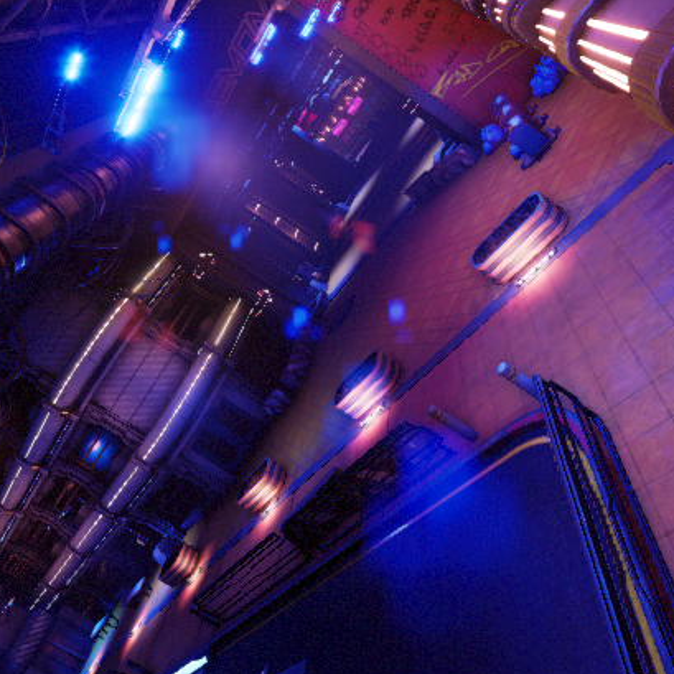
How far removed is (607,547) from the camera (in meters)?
7.89

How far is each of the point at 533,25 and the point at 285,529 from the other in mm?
12880

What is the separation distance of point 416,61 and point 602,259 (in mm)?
12228

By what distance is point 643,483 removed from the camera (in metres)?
7.69

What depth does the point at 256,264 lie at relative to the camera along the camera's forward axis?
31871 millimetres

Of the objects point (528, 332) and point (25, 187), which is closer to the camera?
point (528, 332)

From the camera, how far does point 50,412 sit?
22729mm

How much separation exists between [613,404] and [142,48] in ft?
26.8

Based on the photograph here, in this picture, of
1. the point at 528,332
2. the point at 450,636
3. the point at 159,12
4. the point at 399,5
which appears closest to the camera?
the point at 159,12

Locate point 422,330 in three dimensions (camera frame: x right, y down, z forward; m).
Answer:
(2.44, -0.31, 16.39)

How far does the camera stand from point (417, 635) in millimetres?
9988

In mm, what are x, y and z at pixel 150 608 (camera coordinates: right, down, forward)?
(-8943, 12631, 25583)

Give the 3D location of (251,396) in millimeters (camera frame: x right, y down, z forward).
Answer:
(-4282, 2729, 25692)

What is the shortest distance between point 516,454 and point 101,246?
45.2ft

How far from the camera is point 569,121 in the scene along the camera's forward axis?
15680 mm

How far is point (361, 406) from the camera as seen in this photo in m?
16.4

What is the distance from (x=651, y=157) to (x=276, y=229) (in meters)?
26.9

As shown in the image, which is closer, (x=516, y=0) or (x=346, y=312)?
(x=516, y=0)

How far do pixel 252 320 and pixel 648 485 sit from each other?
2300 cm

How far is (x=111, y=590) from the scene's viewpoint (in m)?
33.2

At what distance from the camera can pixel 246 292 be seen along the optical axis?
94.2ft

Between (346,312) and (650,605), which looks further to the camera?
(346,312)

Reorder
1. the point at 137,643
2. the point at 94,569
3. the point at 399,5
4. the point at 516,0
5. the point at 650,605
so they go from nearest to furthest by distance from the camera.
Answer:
the point at 650,605 → the point at 516,0 → the point at 399,5 → the point at 137,643 → the point at 94,569
